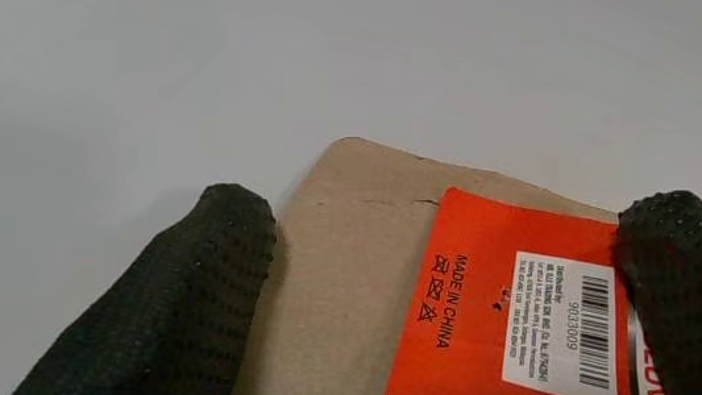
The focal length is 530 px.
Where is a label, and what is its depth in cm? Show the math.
Location: (561, 315)
Edges: (507, 323), (614, 336)
Span in pixels = √((614 − 507)² + (336 − 323)²) = 108 px
Real span ≈ 2.0 cm
Depth = focal length × real span / span in pixels = 530 × 2.0 / 108 = 9.8 cm
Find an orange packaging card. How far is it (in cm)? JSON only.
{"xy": [523, 365], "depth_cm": 9.3}
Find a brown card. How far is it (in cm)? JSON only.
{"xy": [356, 220], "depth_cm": 12.1}
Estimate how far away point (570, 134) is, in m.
0.15
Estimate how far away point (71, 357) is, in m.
0.06
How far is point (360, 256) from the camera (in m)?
0.11
